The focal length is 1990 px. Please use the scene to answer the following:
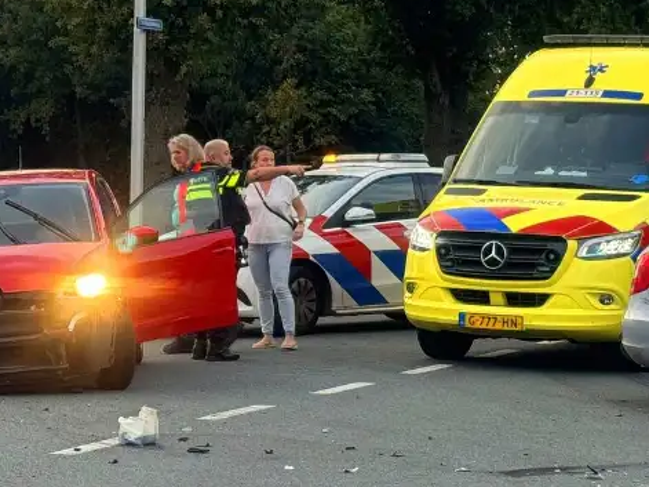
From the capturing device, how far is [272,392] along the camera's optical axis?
13750 millimetres

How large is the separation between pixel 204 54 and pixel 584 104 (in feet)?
52.9

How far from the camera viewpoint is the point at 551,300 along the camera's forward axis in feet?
48.5

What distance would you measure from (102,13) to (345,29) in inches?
1147

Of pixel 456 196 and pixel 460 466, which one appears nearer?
pixel 460 466

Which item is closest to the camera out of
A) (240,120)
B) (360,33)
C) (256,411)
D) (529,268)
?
(256,411)

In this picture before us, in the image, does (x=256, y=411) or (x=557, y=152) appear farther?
(x=557, y=152)

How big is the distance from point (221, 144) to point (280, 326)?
3541mm

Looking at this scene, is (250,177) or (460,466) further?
(250,177)

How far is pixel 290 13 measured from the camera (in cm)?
3234

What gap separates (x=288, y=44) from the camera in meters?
59.6

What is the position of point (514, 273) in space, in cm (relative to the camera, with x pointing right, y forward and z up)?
(143, 1493, -23)

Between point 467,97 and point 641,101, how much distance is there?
25972 millimetres

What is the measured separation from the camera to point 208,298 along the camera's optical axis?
15100 mm

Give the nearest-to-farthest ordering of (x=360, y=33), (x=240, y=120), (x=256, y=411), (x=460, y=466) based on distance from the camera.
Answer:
(x=460, y=466)
(x=256, y=411)
(x=360, y=33)
(x=240, y=120)

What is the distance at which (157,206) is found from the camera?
1554 centimetres

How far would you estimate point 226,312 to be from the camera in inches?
600

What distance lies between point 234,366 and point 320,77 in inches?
1964

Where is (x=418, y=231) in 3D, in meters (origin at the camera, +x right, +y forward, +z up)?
(0.74, 15.66, 0.10)

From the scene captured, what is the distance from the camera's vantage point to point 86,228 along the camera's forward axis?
14.3m

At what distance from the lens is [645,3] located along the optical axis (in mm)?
42007

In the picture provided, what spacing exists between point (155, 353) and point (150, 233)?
2.97m

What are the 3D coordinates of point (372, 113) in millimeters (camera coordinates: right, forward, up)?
(1577, 65306, 4245)
